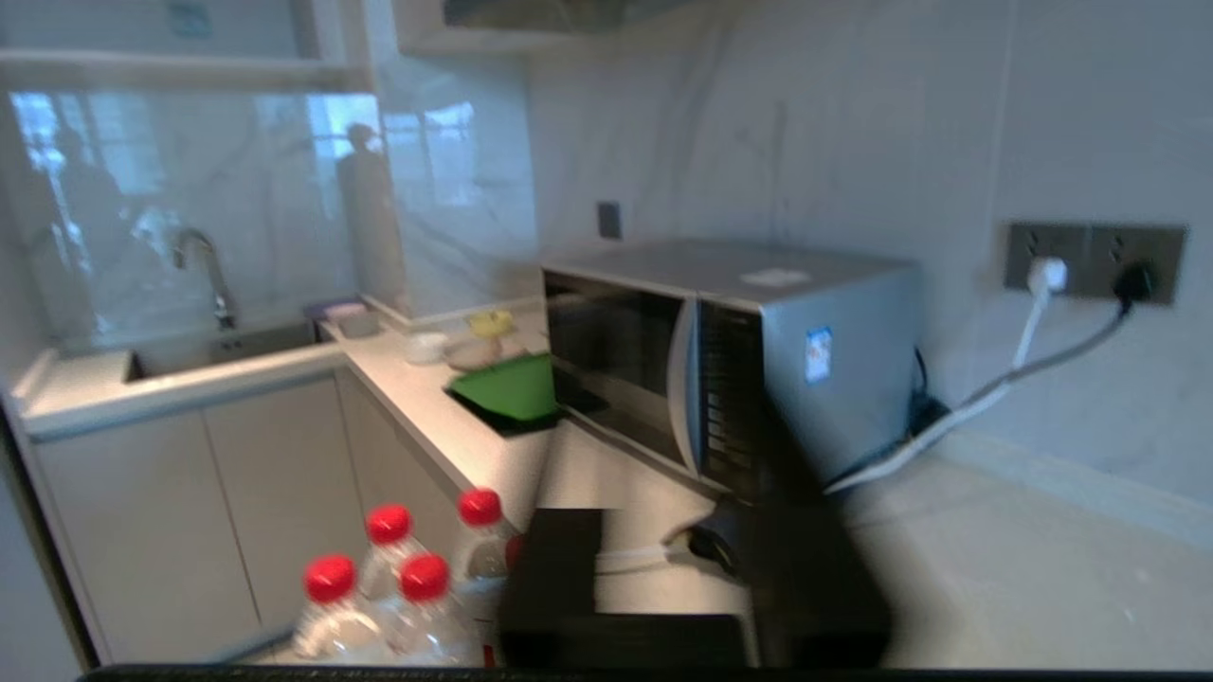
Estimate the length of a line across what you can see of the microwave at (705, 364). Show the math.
Actual span ~ 52.9 cm
Endpoints: (551, 350), (913, 385)
Span in the image = sqrt((913 - 551)**2 + (385 - 350)**2) = 364 px
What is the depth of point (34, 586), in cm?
114.8
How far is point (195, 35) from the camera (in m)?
1.572
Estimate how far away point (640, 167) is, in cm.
125.1
